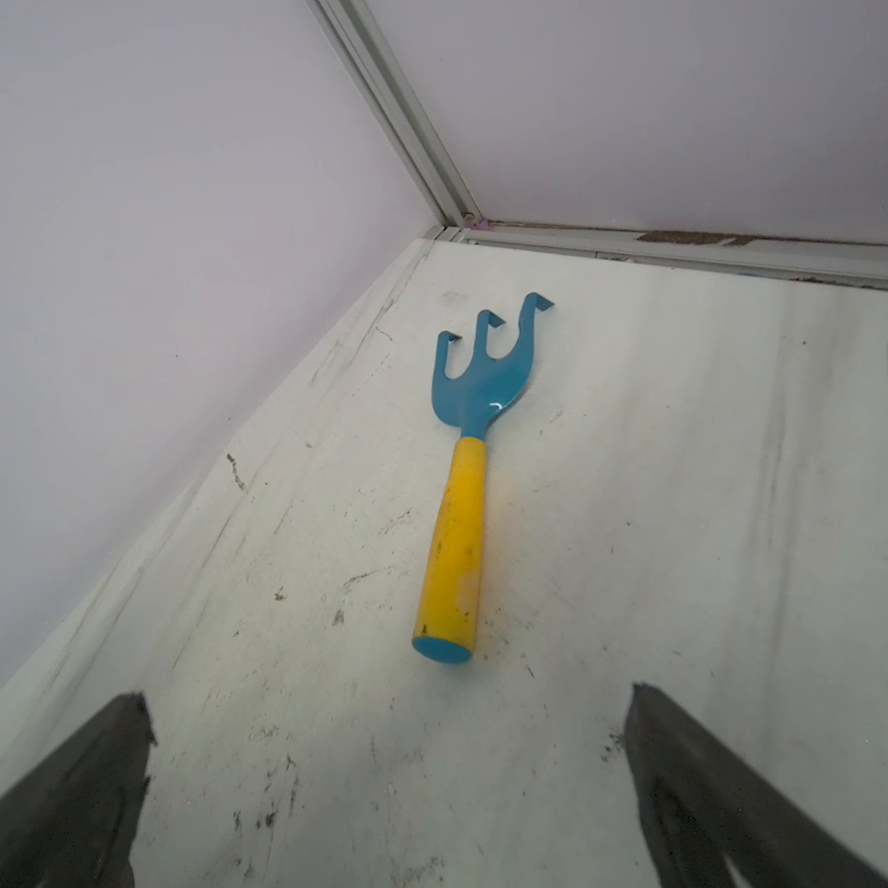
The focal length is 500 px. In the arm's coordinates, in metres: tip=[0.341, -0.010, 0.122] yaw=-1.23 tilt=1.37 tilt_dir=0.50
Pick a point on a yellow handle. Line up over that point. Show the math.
Yellow handle: at (445, 630)
Spot straight below the gripper: (600, 843)
Offset right in the image ~ -0.033 m
Offset up in the image ~ 0.064 m
Image right, in the arm's axes = (cos(yaw), sin(yaw)) = (cos(-1.23), sin(-1.23)) = (0.334, -0.942)
Image up, in the arm's axes = (-sin(yaw), cos(yaw)) = (0.942, 0.334)
Move = offset right * image right + offset up * image up = -0.033 * (0.334, -0.942) + 0.064 * (0.942, 0.334) = (0.049, 0.052) m
New position = tip + move = (0.341, -0.010) + (0.049, 0.052) = (0.390, 0.042) m
Length of the move = sqrt(0.049**2 + 0.052**2) = 0.071 m
Lined up before moving (within 0.02 m)? 0.071 >= 0.02, so no
